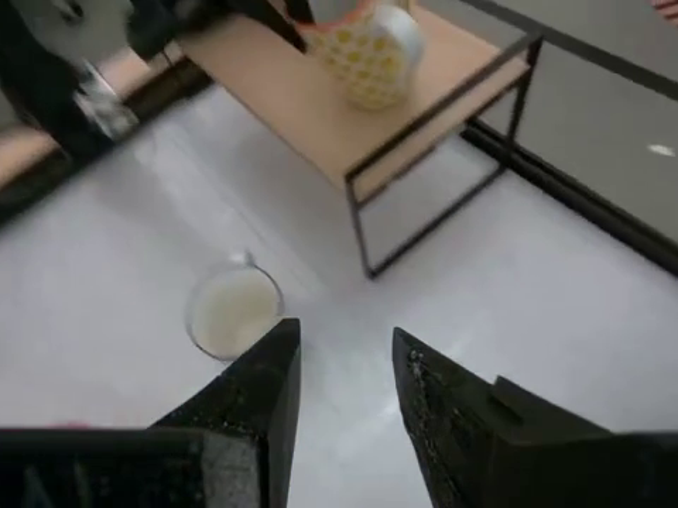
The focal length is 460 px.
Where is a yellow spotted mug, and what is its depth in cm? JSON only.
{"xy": [367, 47], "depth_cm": 32.3}
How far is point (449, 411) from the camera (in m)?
0.073
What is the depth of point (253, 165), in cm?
60.0
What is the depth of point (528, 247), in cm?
46.7
